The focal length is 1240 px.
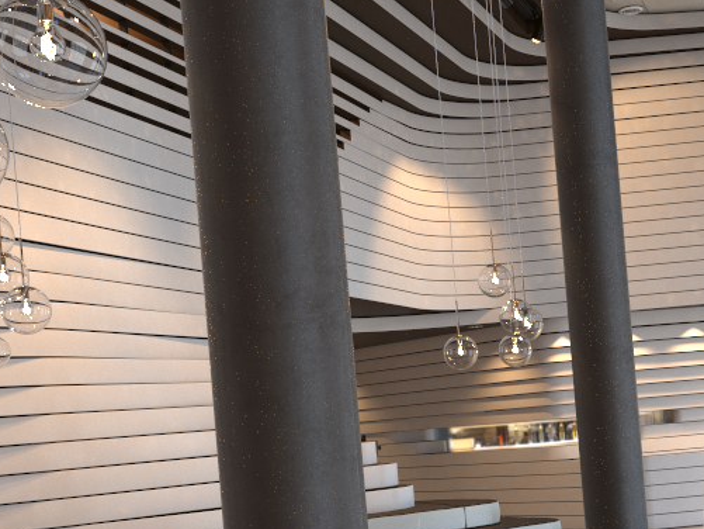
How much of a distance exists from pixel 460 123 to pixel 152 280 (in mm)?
7027

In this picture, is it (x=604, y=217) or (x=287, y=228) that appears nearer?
(x=287, y=228)

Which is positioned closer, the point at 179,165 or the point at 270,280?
the point at 270,280

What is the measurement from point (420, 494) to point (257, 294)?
14.9m

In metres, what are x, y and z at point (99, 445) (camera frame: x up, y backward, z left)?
(-1.18, -8.14, 1.64)

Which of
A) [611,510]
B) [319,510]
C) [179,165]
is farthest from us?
[179,165]

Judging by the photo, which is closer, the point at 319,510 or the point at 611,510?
the point at 319,510

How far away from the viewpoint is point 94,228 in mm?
8662

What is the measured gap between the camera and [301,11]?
3259mm

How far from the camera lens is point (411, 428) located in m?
17.7

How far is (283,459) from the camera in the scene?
10.0 ft

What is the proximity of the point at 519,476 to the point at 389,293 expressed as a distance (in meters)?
3.95

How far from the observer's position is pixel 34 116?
8.23 m

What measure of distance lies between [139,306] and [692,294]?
8113 mm

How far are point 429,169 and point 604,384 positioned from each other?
8.27 metres

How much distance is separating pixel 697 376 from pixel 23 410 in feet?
33.4

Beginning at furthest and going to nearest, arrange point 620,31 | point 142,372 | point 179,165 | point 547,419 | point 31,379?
1. point 547,419
2. point 620,31
3. point 179,165
4. point 142,372
5. point 31,379

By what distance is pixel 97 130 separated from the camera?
29.1 feet

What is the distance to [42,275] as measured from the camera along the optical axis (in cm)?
807

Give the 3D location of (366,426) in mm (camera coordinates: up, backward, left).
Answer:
(-2428, -18465, -207)

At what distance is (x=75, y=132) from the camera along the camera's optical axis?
339 inches

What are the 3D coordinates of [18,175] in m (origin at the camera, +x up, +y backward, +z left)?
(0.53, -7.98, 2.04)

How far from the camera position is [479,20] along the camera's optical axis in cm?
1355
